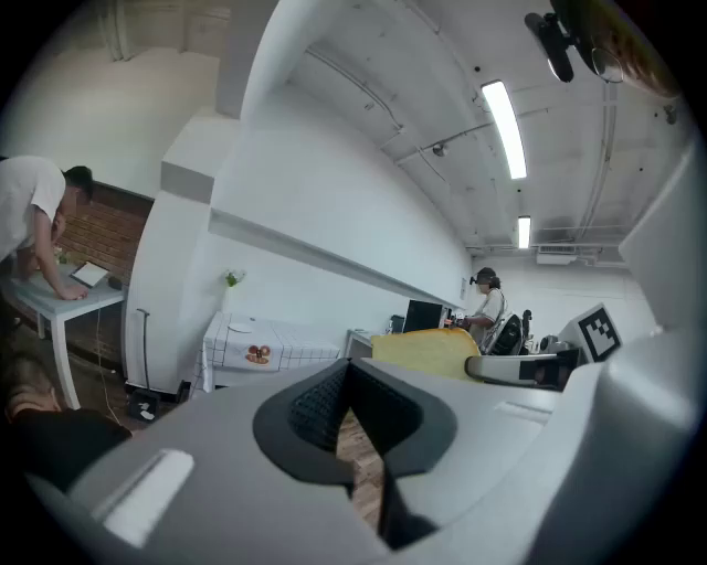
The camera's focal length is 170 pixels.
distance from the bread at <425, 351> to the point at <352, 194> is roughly 5.6 ft
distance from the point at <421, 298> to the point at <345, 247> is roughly 6.0 ft
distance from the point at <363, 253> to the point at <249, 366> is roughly 4.6 ft
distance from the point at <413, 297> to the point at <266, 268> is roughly 7.0 ft
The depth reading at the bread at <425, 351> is 0.6 ft.
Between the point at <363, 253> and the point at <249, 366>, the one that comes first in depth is the point at <249, 366>.
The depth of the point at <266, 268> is 4.1 ft.
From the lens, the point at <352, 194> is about 5.2 ft away.
